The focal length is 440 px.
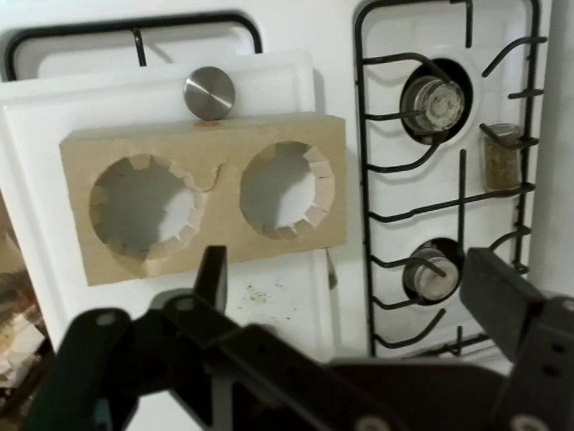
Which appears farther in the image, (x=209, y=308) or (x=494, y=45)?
(x=494, y=45)

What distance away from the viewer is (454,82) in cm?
51.4

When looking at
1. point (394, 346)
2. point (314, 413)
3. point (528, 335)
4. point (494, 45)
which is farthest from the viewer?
point (394, 346)

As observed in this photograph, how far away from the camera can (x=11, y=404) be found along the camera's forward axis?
23.02 inches

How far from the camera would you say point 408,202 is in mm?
536

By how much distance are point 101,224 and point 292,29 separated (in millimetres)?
263

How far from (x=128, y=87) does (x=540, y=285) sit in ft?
1.988

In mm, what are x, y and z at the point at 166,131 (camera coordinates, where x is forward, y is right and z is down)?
(325, -91, -63)

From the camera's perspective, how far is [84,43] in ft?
1.236

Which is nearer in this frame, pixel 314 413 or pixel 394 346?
pixel 314 413

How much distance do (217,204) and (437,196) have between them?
1.036 feet

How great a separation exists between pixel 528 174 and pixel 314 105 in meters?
0.323

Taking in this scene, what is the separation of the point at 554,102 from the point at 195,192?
1.565ft

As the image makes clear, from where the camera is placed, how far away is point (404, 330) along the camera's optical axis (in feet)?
1.932

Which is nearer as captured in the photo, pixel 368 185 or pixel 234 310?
pixel 234 310

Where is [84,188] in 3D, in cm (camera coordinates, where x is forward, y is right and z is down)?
(30.1, -14.3, -1.9)

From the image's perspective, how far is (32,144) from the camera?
0.350m

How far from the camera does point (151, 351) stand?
0.359ft

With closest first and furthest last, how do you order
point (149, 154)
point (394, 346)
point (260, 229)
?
point (149, 154) → point (260, 229) → point (394, 346)

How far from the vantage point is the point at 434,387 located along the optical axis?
9.0 cm

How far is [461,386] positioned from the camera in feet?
0.299

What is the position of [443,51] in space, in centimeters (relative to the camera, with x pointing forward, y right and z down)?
(49.7, 17.2, -18.1)

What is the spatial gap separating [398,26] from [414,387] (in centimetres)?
45.6
